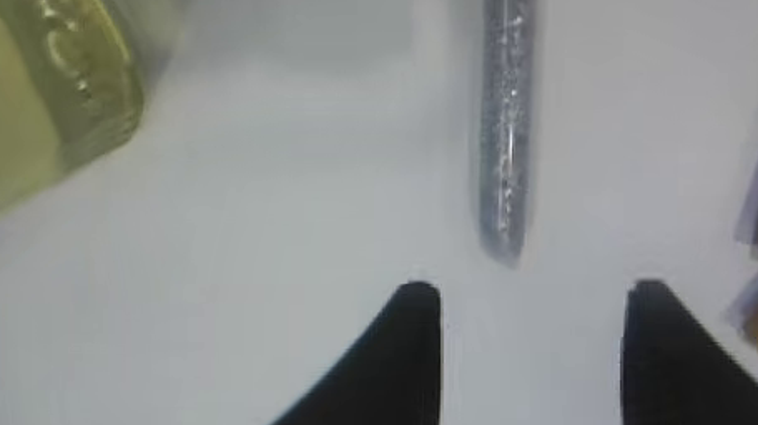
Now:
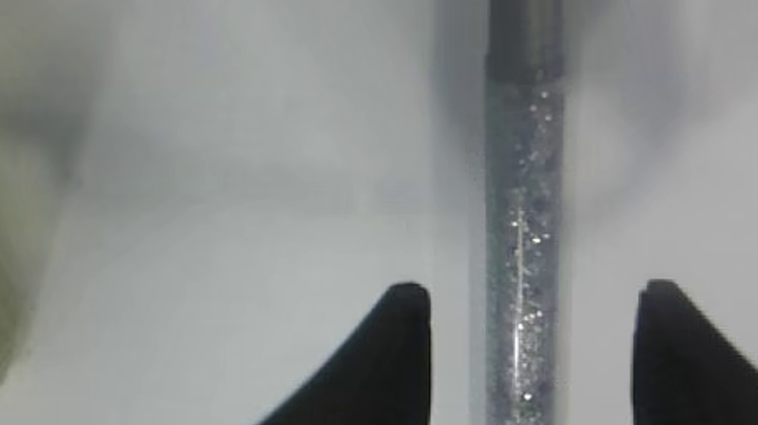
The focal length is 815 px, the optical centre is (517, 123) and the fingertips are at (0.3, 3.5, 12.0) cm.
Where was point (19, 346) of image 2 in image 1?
[143, 116]
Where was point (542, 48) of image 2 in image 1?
out of view
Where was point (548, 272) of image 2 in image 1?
[526, 51]
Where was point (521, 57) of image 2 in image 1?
out of view
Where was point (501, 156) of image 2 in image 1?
out of view
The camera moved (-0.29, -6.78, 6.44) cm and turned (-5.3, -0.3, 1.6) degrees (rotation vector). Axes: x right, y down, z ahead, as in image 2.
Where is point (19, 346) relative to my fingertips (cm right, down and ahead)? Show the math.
In image 1: (143, 116)
Lens distortion: small
Without the rotation = (143, 116) rotated by (5.3, 0.3, -1.6) degrees = (145, 51)
Disparity in y = 51 - 346 = -295 px
Pixels from centre = 51 - 123 = -72 px
Depth = (focal length * move down - pixels from centre * move ahead) / disparity = (815 * (-6.78) - (-72) * 6.44) / (-295) = (-5525.7 - (-463.68)) / (-295) = -5062.02 / (-295) = 17.2 cm
Right of the camera: about -10.4 cm
Down from the camera: about 4.6 cm
Offset = (right, down, depth) - fingertips = (-10.4, 4.6, 17.2) - (0.3, 3.5, 12.0) = (-10.7, 1.1, 5.2) cm
Between the fingers? no
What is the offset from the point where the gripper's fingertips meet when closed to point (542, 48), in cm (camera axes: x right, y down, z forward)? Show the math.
In image 1: out of view, so can't triangulate
Depth: about 13.7 cm
Right of the camera = (x - centre x) * depth / focal length = (542 - 517) * 13.7 / 815 = 0.4 cm
Down from the camera = (y - centre y) * depth / focal length = (48 - 123) * 13.7 / 815 = -1.3 cm
Offset = (right, down, depth) - fingertips = (0.4, -1.3, 13.7) - (0.3, 3.5, 12.0) = (0.1, -4.8, 1.7) cm
Between the fingers? no
